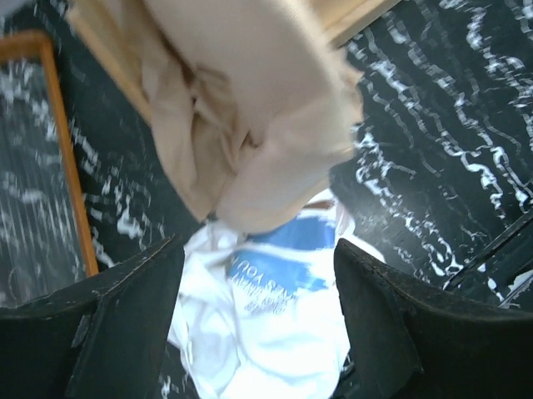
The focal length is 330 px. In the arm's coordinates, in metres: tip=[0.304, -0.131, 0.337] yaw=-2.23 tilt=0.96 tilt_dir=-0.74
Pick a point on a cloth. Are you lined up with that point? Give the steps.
Cloth: pixel (258, 332)
Where the gripper would land if lowered vertically: (238, 235)
Offset right in the picture ≈ 0.025 m
Offset up in the picture ≈ -0.121 m
Picture right, in the arm's axes = (cos(yaw), sin(yaw)) = (cos(-2.23), sin(-2.23)) = (-0.612, -0.790)
Picture up, in the arm's axes = (-sin(yaw), cos(yaw)) = (0.790, -0.612)
Move = offset right * picture right + offset up * picture up = 0.025 * (-0.612, -0.790) + (-0.121) * (0.790, -0.612) = (-0.111, 0.054) m
Goal = tip + move = (0.304, -0.131) + (-0.111, 0.054) = (0.193, -0.077) m
Length of the move = sqrt((-0.111)^2 + 0.054^2) = 0.123 m
Lined up (within 0.02 m)? 0.123 >= 0.02, so no
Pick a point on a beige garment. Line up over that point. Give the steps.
Beige garment: pixel (271, 139)
Where the gripper would land if lowered vertically: (238, 235)
Offset right in the picture ≈ 0.008 m
Offset up in the picture ≈ 0.052 m
Picture right, in the arm's axes = (cos(yaw), sin(yaw)) = (cos(-2.23), sin(-2.23)) = (-0.612, -0.790)
Picture up, in the arm's axes = (-sin(yaw), cos(yaw)) = (0.790, -0.612)
Move = offset right * picture right + offset up * picture up = 0.008 * (-0.612, -0.790) + 0.052 * (0.790, -0.612) = (0.036, -0.038) m
Goal = tip + move = (0.304, -0.131) + (0.036, -0.038) = (0.340, -0.169) m
Length of the move = sqrt(0.036^2 + (-0.038)^2) = 0.052 m
Lined up to begin with (within 0.02 m)? 0.052 >= 0.02, so no
